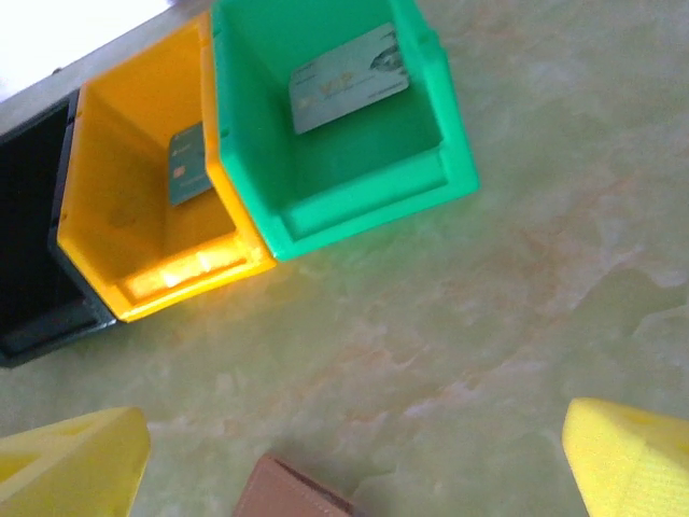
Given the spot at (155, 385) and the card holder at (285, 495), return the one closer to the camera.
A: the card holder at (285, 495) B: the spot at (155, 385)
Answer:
A
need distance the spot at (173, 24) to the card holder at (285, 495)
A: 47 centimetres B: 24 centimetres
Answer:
A
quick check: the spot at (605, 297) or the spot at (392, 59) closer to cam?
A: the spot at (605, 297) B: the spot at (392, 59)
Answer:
A
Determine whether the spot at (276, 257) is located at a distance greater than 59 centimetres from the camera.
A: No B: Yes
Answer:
A
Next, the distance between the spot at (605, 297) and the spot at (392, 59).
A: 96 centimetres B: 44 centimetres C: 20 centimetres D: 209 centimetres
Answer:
C
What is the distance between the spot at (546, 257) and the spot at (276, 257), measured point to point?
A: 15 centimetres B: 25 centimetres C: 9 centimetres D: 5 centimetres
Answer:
A
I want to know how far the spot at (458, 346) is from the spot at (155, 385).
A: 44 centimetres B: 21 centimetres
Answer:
B
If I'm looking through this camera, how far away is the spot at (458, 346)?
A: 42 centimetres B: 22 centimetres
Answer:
B
